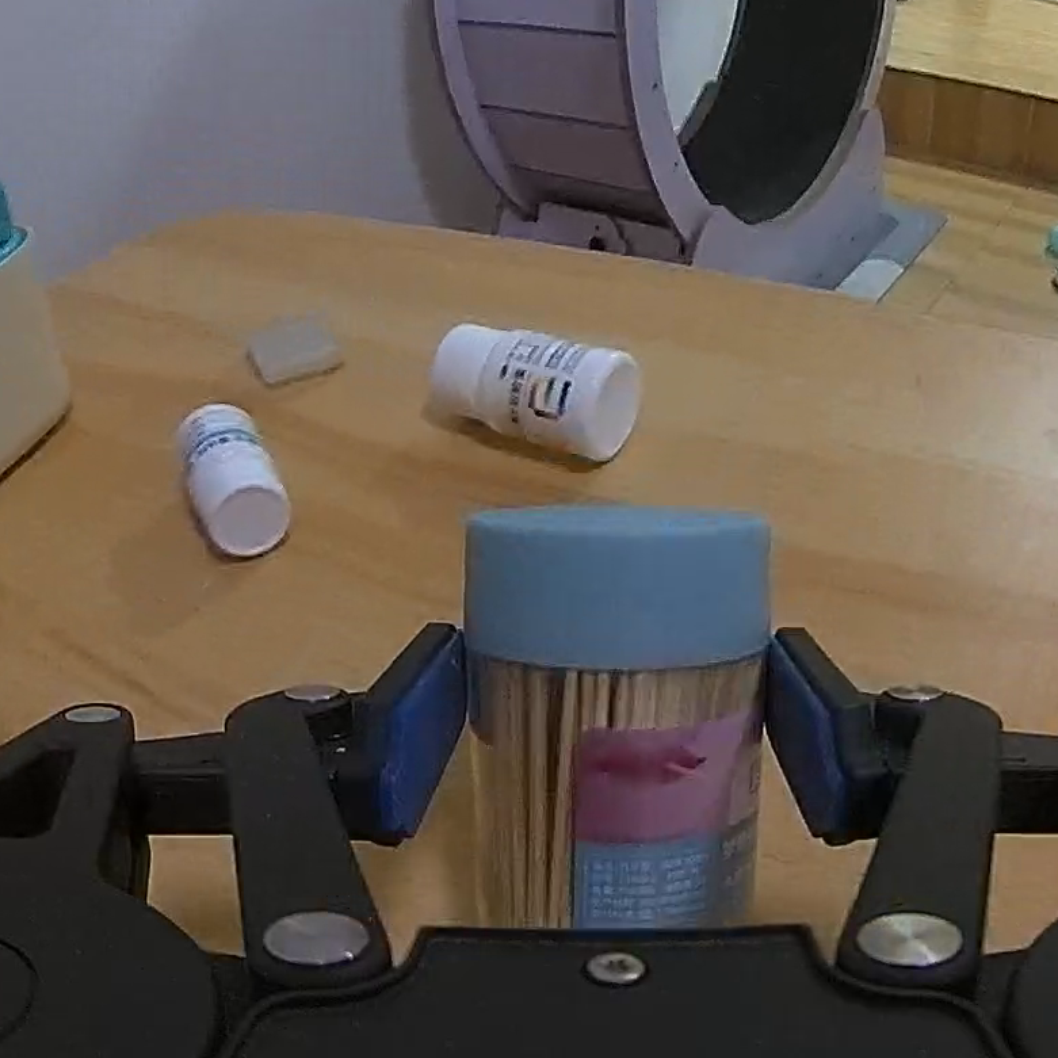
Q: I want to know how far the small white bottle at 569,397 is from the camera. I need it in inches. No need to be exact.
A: About 11 inches.
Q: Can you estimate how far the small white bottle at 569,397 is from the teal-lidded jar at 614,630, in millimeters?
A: 165 millimeters or so.
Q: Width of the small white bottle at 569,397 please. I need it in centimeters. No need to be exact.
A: 3 centimeters, roughly.
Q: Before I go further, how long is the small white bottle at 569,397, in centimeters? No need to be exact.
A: It comes to about 7 centimeters.
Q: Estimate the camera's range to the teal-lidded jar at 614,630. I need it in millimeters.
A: The camera is 129 millimeters from the teal-lidded jar at 614,630.
